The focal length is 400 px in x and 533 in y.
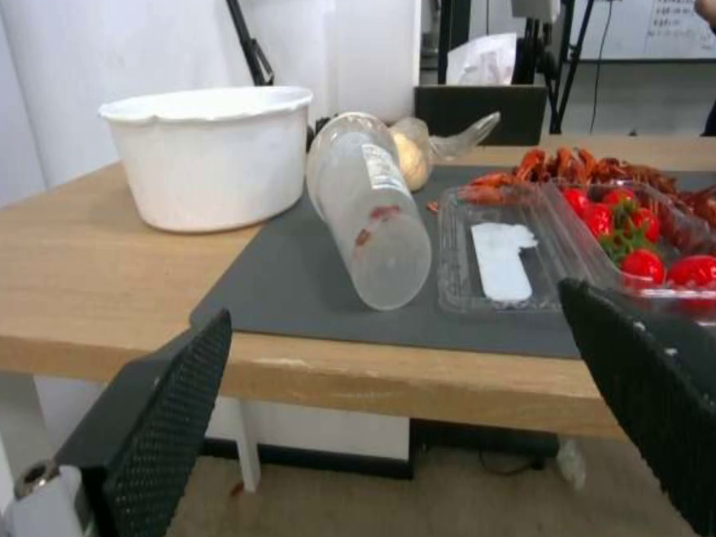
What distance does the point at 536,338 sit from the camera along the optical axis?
24.9 cm

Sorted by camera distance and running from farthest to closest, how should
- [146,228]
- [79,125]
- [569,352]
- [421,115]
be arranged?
[79,125] → [421,115] → [146,228] → [569,352]

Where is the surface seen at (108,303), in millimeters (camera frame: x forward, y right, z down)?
(307, -194, 21)

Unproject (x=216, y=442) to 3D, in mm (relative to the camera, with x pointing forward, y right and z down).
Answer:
(1218, -437, 402)

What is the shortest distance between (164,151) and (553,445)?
1198 mm

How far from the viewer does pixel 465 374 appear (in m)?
0.227

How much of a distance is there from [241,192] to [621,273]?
12.88 inches

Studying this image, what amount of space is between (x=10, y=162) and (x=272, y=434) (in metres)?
0.825

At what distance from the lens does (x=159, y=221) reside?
1.335 feet

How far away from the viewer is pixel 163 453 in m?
0.082

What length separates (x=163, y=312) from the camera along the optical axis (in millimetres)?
296

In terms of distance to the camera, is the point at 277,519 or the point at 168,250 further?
the point at 277,519

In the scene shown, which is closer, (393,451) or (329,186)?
(329,186)

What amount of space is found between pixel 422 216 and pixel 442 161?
21.7 cm

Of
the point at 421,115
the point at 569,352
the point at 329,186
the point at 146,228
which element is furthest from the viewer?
the point at 421,115

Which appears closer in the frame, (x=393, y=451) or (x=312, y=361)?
(x=312, y=361)

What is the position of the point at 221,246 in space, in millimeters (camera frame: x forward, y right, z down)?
(387, -133, -16)

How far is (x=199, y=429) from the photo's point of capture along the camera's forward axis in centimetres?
9.8

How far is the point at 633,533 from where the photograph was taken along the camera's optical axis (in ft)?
3.292

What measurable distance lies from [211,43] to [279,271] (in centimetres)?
65.3

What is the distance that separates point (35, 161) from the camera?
939mm

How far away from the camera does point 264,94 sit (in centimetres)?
54.4

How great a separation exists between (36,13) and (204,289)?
922 millimetres
